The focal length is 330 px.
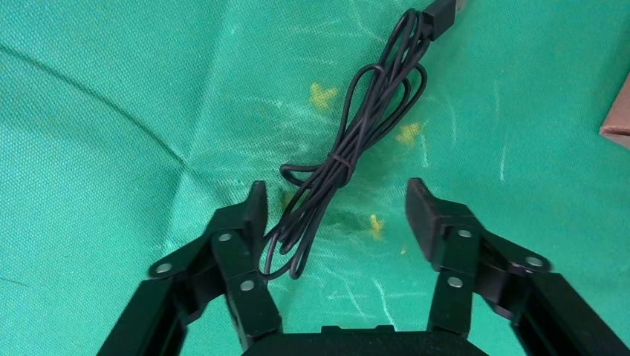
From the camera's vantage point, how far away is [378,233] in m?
0.192

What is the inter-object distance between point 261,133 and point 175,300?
91 millimetres

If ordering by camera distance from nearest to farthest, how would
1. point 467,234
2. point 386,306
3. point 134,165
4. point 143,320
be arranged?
1. point 143,320
2. point 467,234
3. point 134,165
4. point 386,306

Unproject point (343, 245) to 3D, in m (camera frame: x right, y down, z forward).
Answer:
(0.015, 0.037, 0.189)

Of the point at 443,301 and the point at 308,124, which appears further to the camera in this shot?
the point at 308,124

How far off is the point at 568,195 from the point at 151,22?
0.869 feet

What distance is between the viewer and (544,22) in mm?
179

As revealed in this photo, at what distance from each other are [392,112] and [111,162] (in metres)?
0.140

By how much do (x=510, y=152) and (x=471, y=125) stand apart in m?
0.034

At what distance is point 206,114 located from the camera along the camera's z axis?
0.505 feet

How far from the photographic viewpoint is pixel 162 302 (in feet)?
0.278

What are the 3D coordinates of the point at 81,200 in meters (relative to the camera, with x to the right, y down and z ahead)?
(-0.112, 0.009, 0.152)

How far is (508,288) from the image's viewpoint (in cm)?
10.1

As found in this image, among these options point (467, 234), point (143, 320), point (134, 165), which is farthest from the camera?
point (134, 165)

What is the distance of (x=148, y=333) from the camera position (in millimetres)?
76

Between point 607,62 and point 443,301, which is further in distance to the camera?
point 607,62

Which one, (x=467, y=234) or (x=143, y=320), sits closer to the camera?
(x=143, y=320)

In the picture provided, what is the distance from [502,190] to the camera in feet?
0.667

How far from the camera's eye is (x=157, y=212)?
0.528ft

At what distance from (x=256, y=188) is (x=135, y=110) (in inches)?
2.63

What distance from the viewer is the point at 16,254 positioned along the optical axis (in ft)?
0.499

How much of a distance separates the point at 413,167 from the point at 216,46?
12.1cm

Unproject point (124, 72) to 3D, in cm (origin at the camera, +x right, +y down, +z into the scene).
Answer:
(-8.5, -4.8, 14.2)
